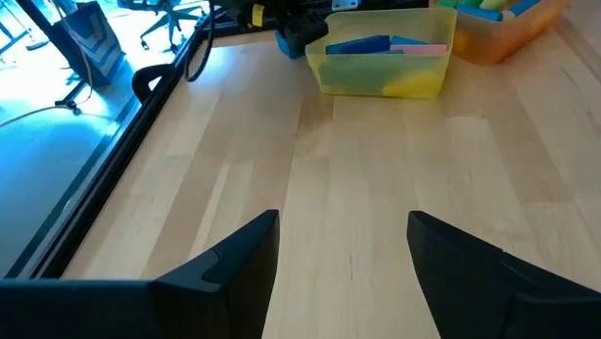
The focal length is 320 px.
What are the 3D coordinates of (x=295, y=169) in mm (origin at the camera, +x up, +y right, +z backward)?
(-1, -6, -379)

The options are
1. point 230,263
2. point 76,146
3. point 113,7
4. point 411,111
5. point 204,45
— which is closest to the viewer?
point 230,263

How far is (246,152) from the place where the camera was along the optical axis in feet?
1.36

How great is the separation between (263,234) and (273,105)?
40.6 cm

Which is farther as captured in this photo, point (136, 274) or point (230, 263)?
point (136, 274)

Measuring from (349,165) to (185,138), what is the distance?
246 millimetres

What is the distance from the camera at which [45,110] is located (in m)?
2.48

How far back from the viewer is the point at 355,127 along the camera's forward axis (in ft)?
1.33

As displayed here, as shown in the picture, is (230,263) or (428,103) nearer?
(230,263)

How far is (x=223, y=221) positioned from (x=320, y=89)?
245 mm

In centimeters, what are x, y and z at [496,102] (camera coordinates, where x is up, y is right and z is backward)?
(8.4, 24.5, -38.8)

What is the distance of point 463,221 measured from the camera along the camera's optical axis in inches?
11.56

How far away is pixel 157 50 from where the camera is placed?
9.228ft

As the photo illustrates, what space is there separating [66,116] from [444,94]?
2.77m

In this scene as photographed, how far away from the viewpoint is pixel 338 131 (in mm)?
407

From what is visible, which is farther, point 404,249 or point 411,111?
point 411,111

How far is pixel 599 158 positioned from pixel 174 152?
0.49 metres

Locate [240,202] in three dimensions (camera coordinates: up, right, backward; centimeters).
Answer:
(-3.7, -6.8, -36.3)

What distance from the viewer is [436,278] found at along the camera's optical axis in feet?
0.28

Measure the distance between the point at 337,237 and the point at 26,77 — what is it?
3739 mm

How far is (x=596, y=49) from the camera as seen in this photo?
0.42m

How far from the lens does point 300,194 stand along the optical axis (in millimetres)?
353

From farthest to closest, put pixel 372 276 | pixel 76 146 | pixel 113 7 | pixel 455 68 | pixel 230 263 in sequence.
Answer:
pixel 113 7 → pixel 76 146 → pixel 455 68 → pixel 372 276 → pixel 230 263
